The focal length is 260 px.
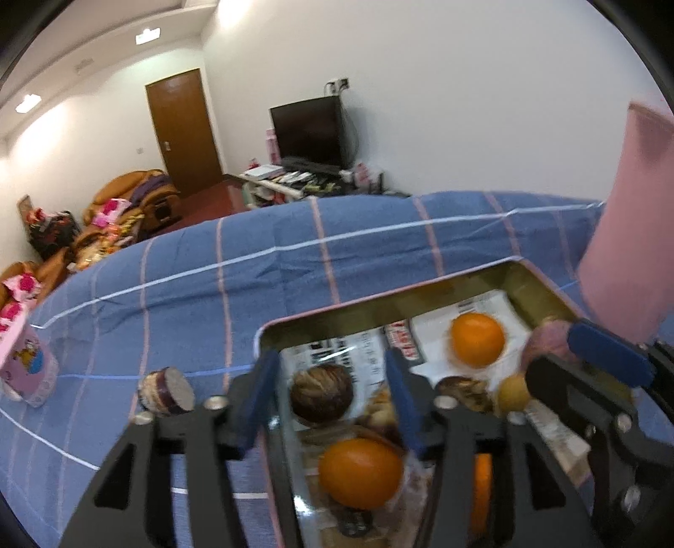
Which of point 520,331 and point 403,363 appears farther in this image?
point 520,331

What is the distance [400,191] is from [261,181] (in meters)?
1.029

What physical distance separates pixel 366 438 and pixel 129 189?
3891 millimetres

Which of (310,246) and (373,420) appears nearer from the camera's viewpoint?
(373,420)

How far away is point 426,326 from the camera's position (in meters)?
0.175

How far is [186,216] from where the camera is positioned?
110.05 inches

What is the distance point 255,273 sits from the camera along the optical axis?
0.660 ft

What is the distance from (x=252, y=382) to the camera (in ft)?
0.292

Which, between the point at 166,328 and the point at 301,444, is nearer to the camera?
the point at 301,444

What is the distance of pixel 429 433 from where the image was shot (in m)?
0.064

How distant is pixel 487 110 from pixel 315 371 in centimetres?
109.8

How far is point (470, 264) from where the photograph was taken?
0.197 meters

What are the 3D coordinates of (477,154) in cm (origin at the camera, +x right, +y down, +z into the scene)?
(60.9, -54.9, 82.7)

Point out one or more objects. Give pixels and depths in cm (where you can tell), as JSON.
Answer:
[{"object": "gold-lined tin tray", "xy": [381, 299], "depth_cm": 15.6}, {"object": "pink cartoon cup", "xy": [25, 366]}, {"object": "dark brown wrinkled fruit", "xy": [322, 394], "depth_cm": 12.5}, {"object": "cut half fruit", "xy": [167, 392], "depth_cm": 13.1}]

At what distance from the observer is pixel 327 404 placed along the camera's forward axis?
0.124 meters

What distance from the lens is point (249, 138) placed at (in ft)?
8.239

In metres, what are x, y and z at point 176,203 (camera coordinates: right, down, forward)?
(-1.830, -1.009, 2.573)

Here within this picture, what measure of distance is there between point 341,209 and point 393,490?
203 millimetres
